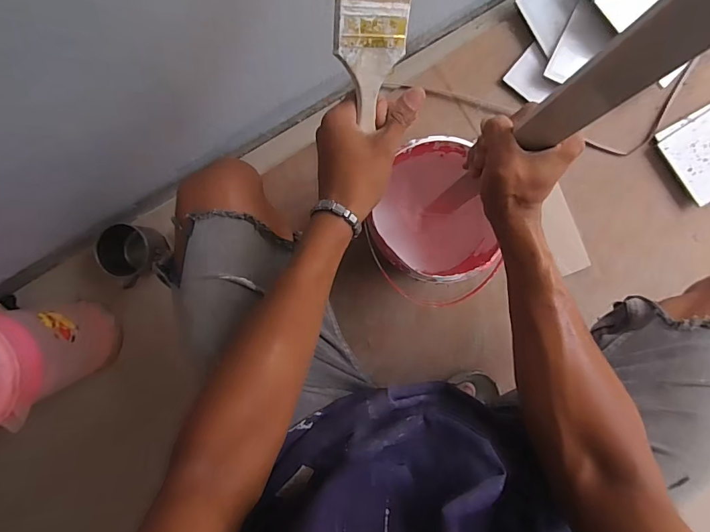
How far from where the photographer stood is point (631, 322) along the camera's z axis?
1.536 feet

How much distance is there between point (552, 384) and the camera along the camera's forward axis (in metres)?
0.367

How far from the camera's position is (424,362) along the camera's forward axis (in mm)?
731

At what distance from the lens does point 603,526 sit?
332mm

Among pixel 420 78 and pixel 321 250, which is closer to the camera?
pixel 321 250

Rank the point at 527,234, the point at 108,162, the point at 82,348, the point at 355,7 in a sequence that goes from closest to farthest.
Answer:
the point at 355,7 < the point at 527,234 < the point at 108,162 < the point at 82,348

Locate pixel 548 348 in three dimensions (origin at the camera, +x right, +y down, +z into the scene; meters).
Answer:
(0.169, 0.072, 0.371)

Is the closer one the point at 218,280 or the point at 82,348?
the point at 218,280

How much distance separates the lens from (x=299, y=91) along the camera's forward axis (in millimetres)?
661

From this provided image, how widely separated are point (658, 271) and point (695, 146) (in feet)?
0.665

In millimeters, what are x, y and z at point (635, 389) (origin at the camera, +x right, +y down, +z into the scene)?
(277, 123, 424)

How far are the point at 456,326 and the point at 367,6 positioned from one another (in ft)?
1.752

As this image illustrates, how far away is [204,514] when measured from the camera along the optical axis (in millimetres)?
274

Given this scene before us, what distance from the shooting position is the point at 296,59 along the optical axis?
2.012 feet

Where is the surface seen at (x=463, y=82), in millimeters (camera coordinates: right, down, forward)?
(182, -310, 706)

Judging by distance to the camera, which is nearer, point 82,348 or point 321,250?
point 321,250

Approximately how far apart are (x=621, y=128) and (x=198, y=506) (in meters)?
0.786

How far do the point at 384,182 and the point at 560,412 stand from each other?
249mm

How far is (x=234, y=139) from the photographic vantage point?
2.165 feet

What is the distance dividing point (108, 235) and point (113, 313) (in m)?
0.213

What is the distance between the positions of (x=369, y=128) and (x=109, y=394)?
1778 mm

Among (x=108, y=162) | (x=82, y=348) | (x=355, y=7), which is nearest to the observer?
(x=355, y=7)

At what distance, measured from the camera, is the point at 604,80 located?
25.4 centimetres
